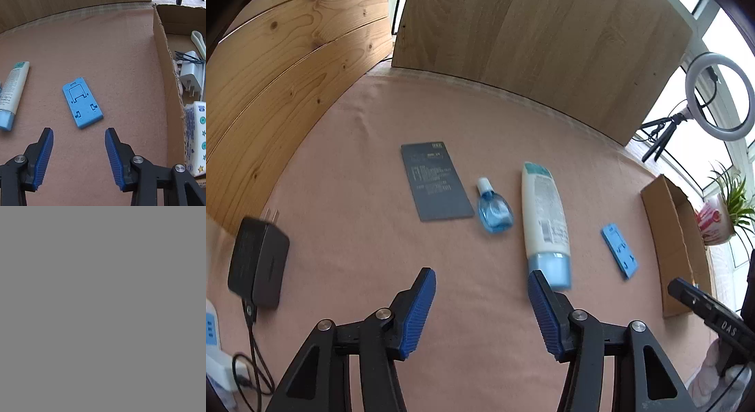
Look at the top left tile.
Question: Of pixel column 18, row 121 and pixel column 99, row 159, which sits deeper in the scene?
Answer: pixel column 18, row 121

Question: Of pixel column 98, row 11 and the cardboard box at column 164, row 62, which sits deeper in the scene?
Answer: pixel column 98, row 11

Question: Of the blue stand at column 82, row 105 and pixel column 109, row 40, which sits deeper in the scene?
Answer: pixel column 109, row 40

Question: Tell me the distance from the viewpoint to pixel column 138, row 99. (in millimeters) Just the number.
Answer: 200

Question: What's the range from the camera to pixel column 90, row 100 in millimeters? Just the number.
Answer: 203

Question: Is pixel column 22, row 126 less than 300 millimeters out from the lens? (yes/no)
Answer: Yes.

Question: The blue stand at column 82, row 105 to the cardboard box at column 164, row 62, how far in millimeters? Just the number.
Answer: 131

